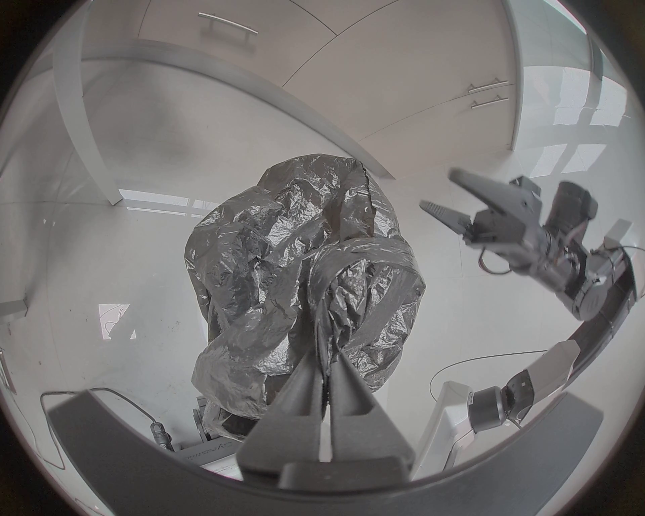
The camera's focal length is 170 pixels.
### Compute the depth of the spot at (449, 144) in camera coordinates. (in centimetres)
Close to 57.6 centimetres.

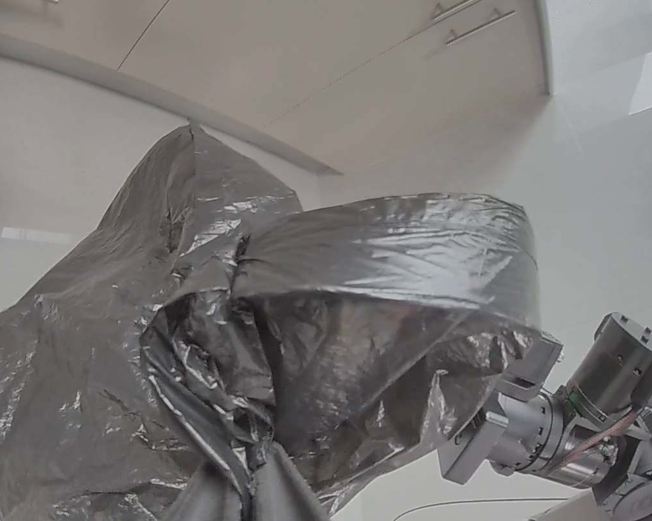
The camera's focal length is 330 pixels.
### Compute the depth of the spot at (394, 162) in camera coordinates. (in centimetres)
Close to 104.7 centimetres.

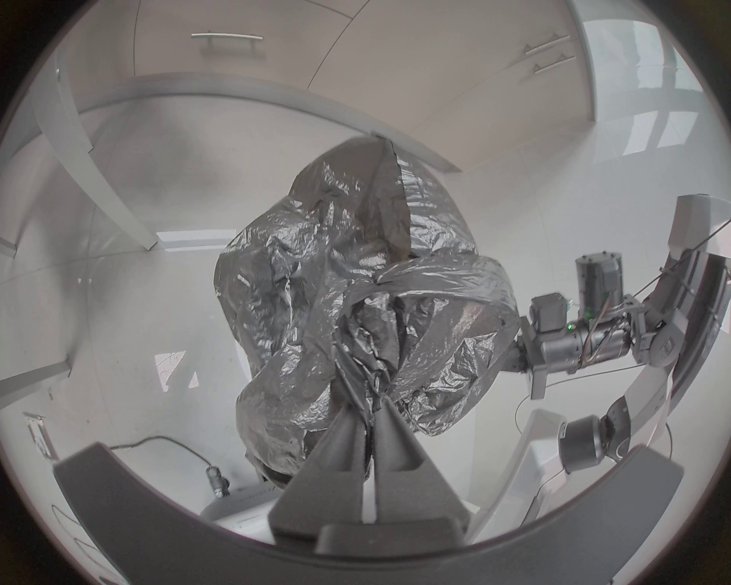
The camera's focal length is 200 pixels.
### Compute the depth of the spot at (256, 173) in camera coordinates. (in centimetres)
Close to 39.5 centimetres.

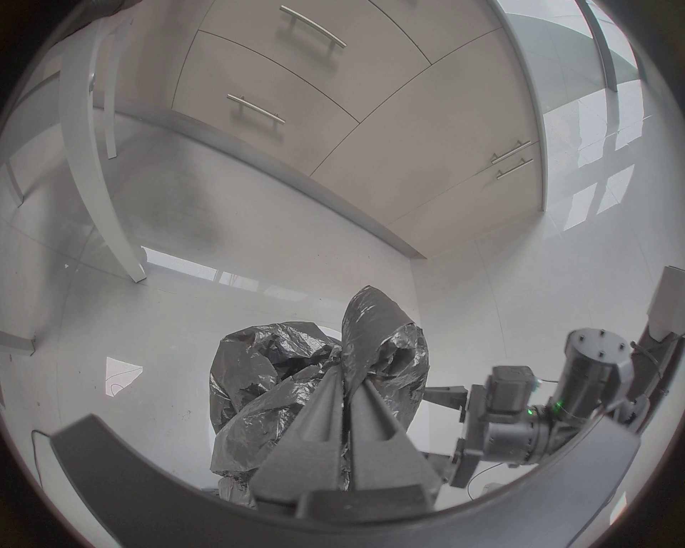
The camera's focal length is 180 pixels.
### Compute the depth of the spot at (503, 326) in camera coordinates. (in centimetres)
Close to 61.7 centimetres.

